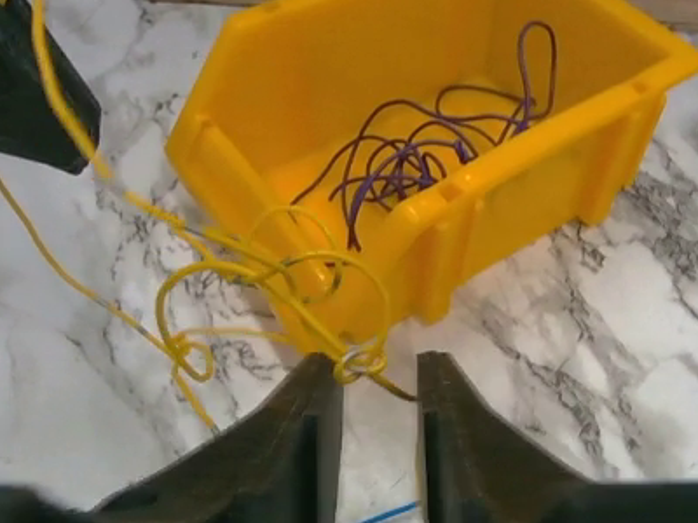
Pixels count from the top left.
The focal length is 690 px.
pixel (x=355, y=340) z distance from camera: 10.3 inches
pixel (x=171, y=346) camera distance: 10.4 inches
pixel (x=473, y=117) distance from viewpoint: 13.1 inches
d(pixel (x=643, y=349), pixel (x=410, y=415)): 3.8 inches
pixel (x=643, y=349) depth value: 10.3 inches
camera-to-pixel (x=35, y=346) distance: 10.7 inches
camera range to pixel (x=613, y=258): 11.4 inches
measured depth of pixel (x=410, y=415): 9.8 inches
